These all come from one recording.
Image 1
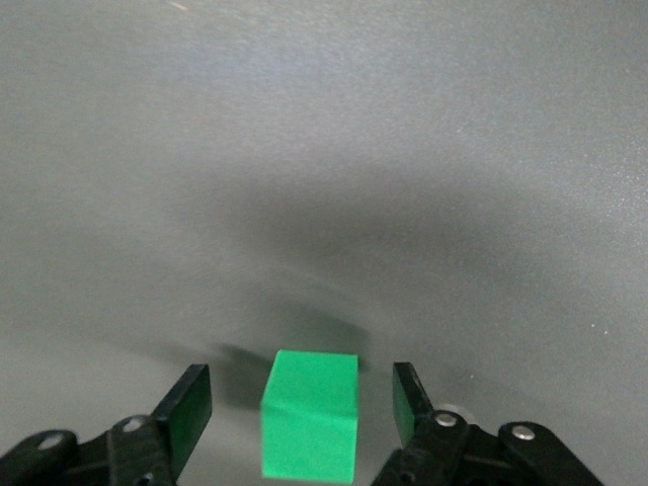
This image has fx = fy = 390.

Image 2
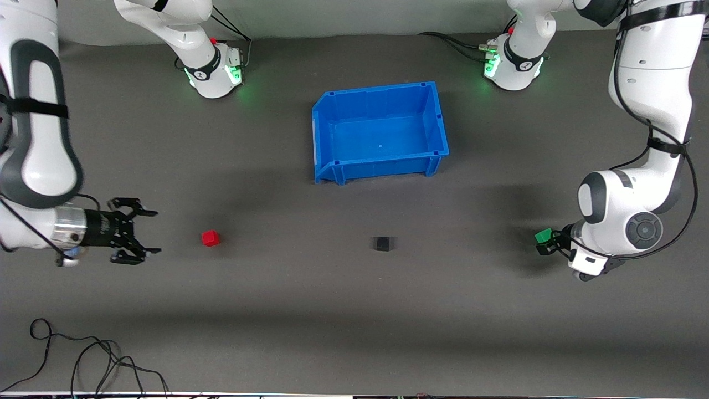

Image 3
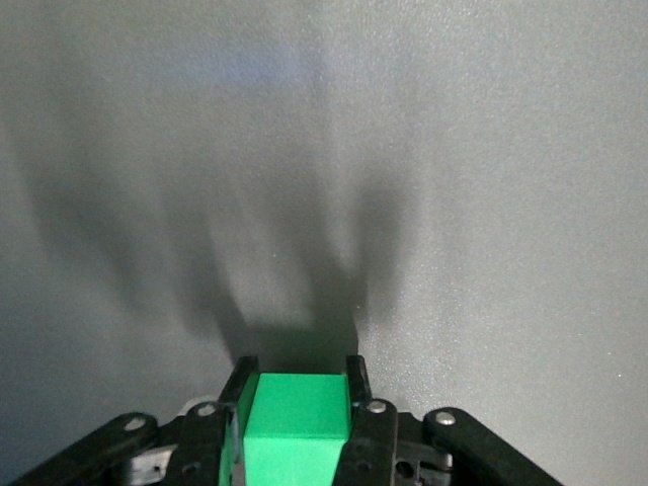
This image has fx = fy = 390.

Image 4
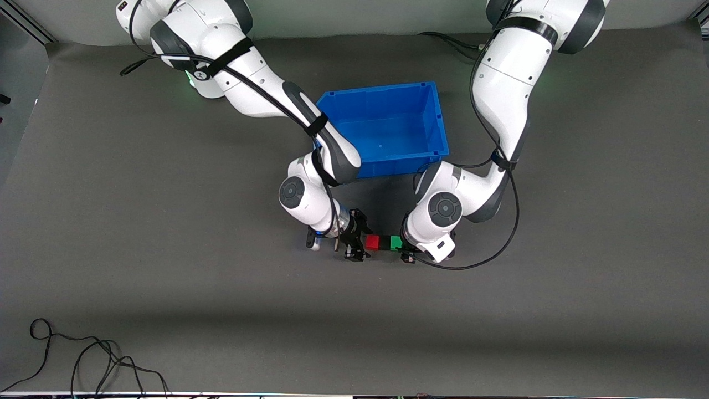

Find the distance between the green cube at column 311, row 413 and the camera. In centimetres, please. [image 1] 13.3
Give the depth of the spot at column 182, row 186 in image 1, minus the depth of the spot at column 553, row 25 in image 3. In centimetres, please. 2.5
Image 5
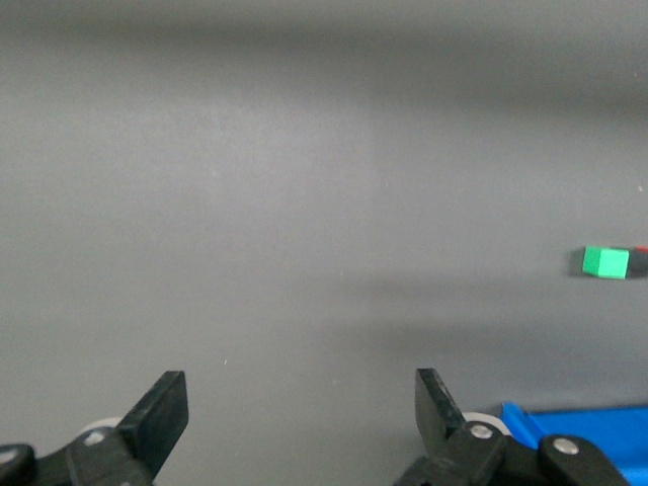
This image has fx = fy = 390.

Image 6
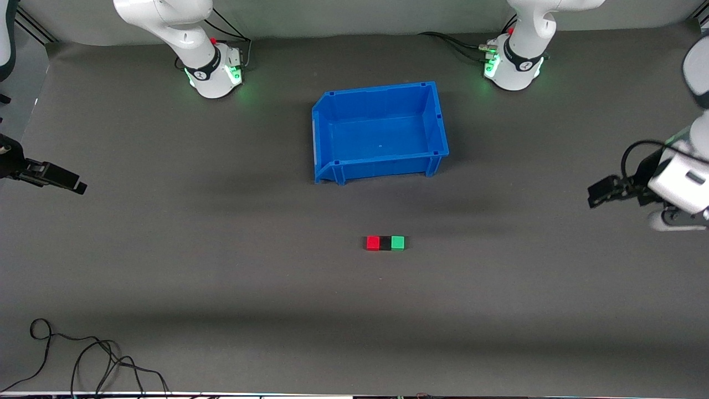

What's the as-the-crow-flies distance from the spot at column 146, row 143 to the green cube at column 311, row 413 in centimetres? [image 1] 11.3
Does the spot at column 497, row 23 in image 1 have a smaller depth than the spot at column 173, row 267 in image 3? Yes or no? Yes.
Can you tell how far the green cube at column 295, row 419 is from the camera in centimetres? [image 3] 12.5
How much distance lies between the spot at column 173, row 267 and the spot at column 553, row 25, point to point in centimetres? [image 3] 15.4
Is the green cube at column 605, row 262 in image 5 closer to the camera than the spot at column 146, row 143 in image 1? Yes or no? No.
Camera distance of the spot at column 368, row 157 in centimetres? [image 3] 13.6
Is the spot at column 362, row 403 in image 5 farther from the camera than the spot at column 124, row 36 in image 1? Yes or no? Yes.
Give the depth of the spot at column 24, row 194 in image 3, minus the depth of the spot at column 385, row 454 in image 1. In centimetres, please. -3.7
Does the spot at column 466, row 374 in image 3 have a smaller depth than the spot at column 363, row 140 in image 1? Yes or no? No.
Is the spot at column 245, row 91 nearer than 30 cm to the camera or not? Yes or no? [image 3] Yes.
